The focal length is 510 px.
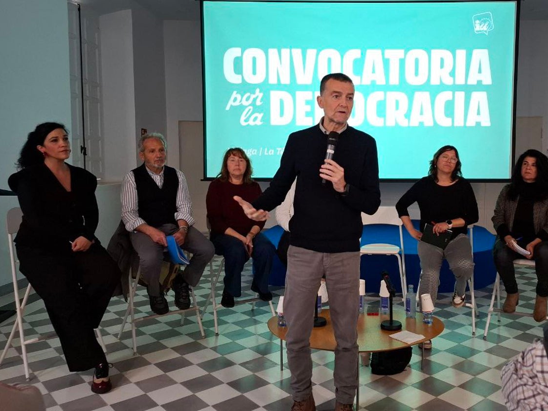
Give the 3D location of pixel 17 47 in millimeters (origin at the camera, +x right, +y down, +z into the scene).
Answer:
(-2331, -1436, 4688)

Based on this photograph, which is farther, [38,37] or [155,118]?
[155,118]

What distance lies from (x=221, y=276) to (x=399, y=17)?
3.75 meters

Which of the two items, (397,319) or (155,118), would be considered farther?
(155,118)

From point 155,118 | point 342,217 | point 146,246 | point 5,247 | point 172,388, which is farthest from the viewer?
point 155,118

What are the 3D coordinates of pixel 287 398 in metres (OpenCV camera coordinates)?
(0.07, 0.97, 2.58)

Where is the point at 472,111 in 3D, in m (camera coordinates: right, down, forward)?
(2.42, -1.14, 6.25)

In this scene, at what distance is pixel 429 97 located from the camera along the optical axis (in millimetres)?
6253

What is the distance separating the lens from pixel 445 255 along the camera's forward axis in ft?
11.8

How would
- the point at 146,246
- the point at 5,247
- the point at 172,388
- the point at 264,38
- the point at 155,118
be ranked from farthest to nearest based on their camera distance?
the point at 155,118
the point at 264,38
the point at 5,247
the point at 146,246
the point at 172,388

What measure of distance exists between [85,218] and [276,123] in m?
3.60

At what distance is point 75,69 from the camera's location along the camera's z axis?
19.7ft

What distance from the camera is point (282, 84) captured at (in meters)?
6.26

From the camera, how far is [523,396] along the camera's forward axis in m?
1.12

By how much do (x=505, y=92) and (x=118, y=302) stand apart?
5002 millimetres

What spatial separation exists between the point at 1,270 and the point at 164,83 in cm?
414

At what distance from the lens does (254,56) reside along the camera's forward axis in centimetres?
627

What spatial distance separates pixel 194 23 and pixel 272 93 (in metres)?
2.34

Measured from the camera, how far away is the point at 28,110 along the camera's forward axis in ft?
15.8

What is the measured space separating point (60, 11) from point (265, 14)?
2.31 meters

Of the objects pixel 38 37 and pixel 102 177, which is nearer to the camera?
pixel 38 37

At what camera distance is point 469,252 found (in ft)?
11.6

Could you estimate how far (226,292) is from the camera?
370 cm
